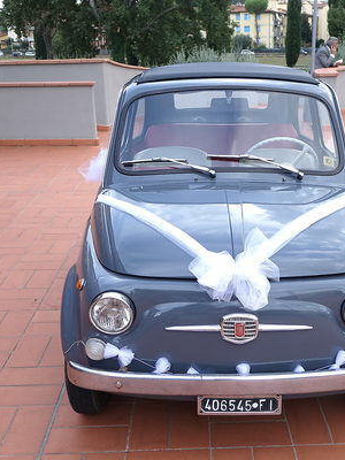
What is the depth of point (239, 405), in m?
1.978
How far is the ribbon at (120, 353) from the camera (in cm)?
198.7
